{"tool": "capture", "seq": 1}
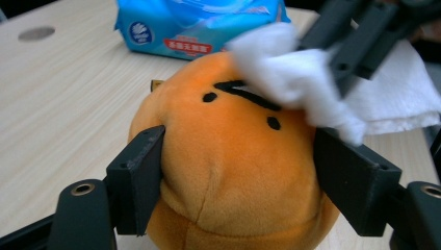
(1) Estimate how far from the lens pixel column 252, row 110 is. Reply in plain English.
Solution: It's 8.2 cm away.
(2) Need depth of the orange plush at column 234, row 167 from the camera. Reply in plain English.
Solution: That's 7.4 cm.
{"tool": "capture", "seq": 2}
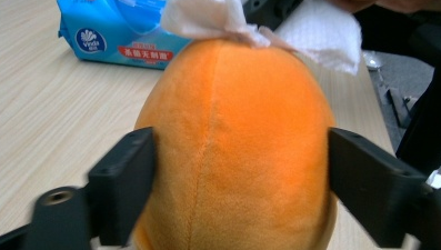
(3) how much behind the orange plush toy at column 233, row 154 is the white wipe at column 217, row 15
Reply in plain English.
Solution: By about 3.2 cm.
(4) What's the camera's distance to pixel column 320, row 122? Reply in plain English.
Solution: About 9.2 cm from the camera.
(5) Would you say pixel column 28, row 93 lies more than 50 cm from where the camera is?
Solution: No.
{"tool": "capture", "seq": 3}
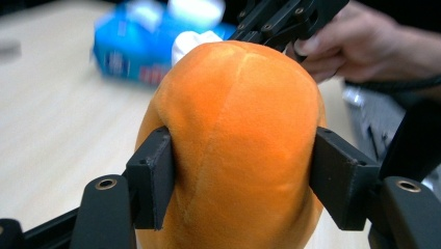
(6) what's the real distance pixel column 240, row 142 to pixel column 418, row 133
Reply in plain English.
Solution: ~41.7 cm
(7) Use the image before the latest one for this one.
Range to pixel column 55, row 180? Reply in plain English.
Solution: Maybe 17.9 cm.
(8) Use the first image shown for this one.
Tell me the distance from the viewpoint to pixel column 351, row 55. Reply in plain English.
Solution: Its depth is about 7.7 cm.
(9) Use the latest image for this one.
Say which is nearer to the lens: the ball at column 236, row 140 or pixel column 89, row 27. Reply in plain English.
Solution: The ball at column 236, row 140 is the nearer one.
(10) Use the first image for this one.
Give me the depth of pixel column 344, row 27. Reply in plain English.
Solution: 8.4 cm.
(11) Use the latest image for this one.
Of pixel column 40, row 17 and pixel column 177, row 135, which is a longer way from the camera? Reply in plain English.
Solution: Pixel column 40, row 17 is the farther one.
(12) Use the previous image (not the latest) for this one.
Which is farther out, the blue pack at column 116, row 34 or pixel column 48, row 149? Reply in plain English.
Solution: The blue pack at column 116, row 34 is the more distant one.
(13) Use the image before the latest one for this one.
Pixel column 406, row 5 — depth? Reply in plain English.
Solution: Depth: 19.3 cm.
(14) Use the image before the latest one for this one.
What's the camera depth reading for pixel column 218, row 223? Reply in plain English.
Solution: 7.2 cm, roughly.
